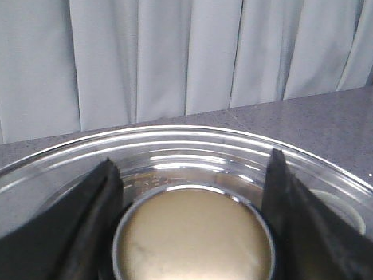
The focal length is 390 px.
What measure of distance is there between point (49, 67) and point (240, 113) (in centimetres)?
35.1

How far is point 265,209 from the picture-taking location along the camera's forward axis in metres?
0.121

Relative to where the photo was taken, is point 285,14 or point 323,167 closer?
point 323,167

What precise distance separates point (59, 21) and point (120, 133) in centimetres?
43.5

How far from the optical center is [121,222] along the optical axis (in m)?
0.099

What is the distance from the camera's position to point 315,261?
0.082m

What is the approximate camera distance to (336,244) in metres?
0.078

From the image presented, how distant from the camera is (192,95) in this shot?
2.357 ft

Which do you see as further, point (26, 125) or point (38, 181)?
point (26, 125)

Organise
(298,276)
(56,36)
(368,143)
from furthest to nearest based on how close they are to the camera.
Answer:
(368,143), (56,36), (298,276)

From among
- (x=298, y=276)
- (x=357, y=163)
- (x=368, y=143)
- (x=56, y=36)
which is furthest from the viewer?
(x=368, y=143)

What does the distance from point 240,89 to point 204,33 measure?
0.146m

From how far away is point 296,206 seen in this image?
9.7cm

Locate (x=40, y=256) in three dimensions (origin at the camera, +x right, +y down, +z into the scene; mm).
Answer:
(-26, 20, 73)

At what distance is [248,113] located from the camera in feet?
2.466

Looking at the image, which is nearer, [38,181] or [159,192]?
[159,192]

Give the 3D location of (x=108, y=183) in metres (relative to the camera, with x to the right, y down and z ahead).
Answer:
(-0.021, 0.011, 0.106)

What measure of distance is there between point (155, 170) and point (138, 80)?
48.9 centimetres

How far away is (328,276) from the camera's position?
0.076 m

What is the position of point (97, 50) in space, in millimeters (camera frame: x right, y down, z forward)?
(-137, -137, 598)

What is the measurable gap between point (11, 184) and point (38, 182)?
0.037 ft

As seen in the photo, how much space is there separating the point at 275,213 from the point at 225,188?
0.016 metres

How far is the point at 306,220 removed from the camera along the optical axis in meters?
0.090
